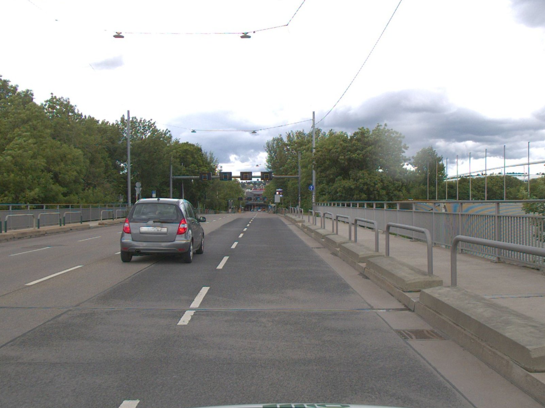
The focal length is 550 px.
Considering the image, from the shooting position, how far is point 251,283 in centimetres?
1040

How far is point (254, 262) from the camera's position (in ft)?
47.2

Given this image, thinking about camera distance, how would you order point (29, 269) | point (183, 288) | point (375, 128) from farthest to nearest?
point (375, 128), point (29, 269), point (183, 288)

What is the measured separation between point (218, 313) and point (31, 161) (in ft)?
108

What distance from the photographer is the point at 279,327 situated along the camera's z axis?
270 inches

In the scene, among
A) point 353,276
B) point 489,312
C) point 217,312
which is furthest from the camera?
point 353,276

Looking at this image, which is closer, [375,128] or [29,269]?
[29,269]

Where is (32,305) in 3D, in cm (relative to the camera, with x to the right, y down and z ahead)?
(-356, 143, 819)

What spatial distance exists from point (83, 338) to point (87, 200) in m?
43.0

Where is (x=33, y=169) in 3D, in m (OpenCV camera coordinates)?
(-15.52, -2.14, 35.87)

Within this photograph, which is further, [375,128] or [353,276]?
[375,128]

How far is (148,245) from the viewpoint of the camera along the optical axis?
1265 cm

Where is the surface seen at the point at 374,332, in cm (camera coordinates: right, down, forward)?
(122, 147, 658)

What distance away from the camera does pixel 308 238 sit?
2424 cm

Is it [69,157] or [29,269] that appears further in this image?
[69,157]

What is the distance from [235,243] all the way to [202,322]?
13525mm

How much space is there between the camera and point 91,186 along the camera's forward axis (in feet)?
187

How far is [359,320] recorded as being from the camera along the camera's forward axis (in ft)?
23.7

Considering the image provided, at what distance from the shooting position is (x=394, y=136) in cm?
7382

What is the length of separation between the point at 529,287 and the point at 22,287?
27.7ft

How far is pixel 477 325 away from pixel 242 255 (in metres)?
10.4

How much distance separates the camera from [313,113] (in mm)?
61374

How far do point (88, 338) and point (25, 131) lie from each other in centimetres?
3456
